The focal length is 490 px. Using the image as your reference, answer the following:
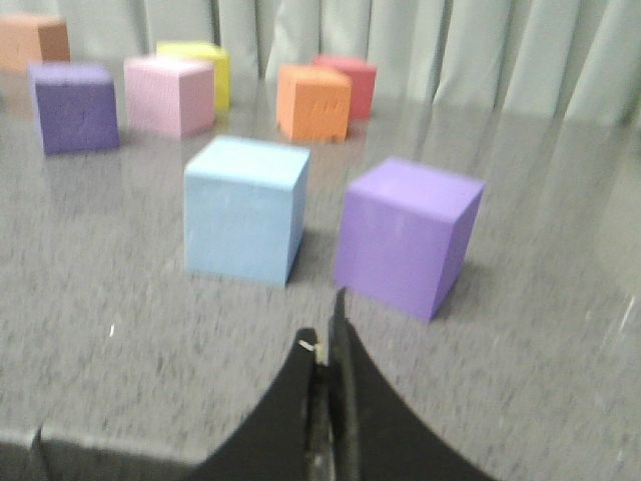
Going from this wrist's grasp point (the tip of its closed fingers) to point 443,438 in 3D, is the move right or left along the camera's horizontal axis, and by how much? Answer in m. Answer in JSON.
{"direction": "right", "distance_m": 0.047}

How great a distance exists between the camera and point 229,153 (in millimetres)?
283

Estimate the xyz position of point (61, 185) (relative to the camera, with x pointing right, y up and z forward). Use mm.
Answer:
(-187, 31, 363)

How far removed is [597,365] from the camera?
0.809 ft

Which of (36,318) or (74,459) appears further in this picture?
(36,318)

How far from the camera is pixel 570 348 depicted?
0.839 ft

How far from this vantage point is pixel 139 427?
7.44 inches

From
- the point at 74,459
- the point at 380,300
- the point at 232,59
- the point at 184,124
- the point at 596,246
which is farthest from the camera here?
the point at 232,59

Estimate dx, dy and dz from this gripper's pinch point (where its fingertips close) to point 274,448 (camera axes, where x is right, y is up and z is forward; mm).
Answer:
(-9, 2, -48)

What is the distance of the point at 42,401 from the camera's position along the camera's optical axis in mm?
195

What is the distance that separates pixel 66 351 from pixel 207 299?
70 millimetres

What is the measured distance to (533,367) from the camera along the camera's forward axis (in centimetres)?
24.0

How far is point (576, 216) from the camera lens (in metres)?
0.408

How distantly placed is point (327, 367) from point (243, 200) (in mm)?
173

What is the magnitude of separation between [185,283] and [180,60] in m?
0.309

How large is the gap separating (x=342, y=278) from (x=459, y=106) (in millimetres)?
524

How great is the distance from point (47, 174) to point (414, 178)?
27.6 cm

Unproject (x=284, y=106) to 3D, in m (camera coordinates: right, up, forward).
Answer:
(-0.034, 0.129, 0.522)

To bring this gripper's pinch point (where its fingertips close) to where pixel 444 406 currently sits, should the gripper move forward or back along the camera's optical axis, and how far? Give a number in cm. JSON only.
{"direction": "forward", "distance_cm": 9.6}

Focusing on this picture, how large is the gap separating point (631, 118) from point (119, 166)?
695 millimetres

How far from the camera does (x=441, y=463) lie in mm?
64

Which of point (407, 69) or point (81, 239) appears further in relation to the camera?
point (407, 69)

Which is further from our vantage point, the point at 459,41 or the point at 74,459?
the point at 459,41

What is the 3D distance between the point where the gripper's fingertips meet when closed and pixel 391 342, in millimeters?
136

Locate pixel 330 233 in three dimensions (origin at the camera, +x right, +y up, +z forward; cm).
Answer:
(0.9, -0.3, 34.1)

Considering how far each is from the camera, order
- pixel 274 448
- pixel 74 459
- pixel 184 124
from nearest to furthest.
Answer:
1. pixel 274 448
2. pixel 74 459
3. pixel 184 124

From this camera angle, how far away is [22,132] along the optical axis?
1.471 feet
